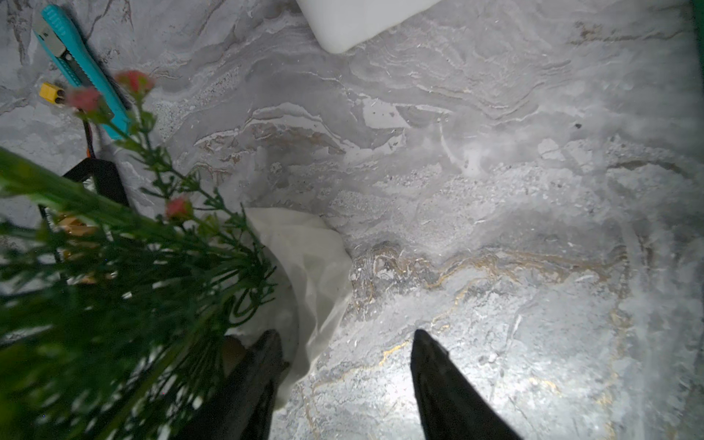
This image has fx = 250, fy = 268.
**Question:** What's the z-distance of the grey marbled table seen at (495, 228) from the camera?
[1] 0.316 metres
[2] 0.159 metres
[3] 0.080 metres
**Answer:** 2

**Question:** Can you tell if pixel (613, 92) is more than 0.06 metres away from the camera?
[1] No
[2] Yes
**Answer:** 2

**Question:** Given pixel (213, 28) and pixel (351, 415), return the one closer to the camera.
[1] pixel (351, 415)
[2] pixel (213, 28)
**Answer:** 1

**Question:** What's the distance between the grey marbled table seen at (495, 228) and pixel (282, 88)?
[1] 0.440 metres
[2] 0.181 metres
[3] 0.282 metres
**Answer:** 2

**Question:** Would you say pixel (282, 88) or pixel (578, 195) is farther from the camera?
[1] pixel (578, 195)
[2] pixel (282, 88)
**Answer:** 2

